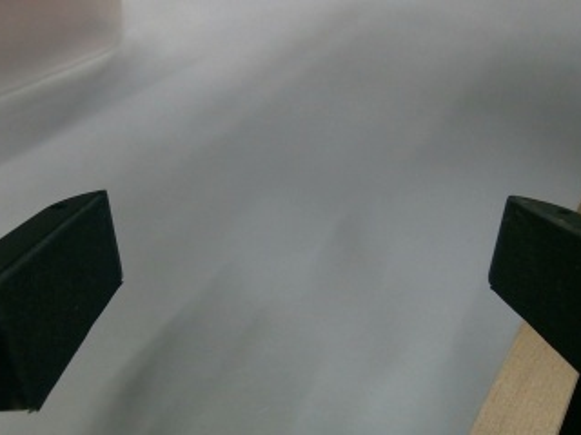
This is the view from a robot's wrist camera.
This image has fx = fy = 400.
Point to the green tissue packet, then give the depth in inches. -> I don't see any green tissue packet in this image.
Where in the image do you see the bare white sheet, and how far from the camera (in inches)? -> (302, 182), 7in
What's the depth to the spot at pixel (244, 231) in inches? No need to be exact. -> Somewhere near 6in.
